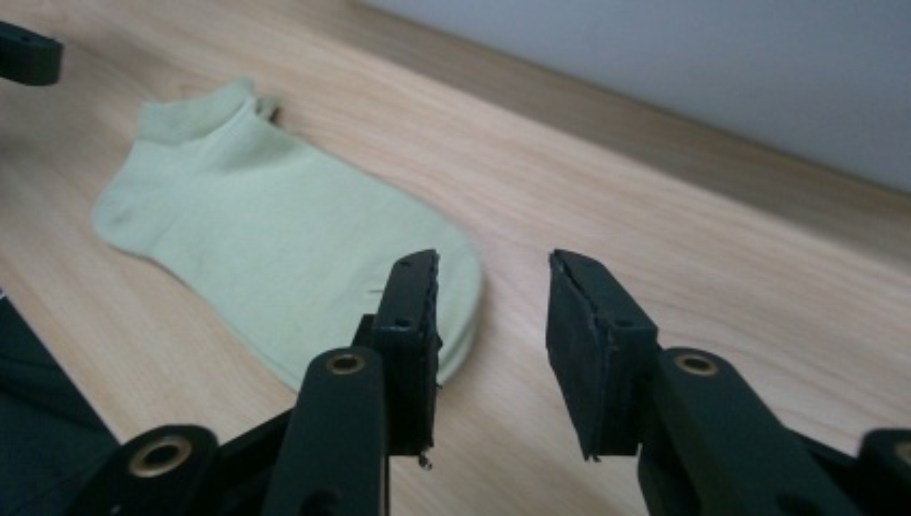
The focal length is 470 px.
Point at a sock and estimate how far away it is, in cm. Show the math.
Location: (280, 231)
Edges: (235, 331), (350, 165)
Apparent span = √((350 − 235)² + (331 − 165)²) = 202 px
Real span ≈ 8.1 cm
Depth = focal length × real span ÷ apparent span = 470 × 8.1 ÷ 202 = 18.8 cm
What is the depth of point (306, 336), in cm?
16.8
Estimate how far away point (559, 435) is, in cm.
13.7
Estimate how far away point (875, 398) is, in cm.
12.6
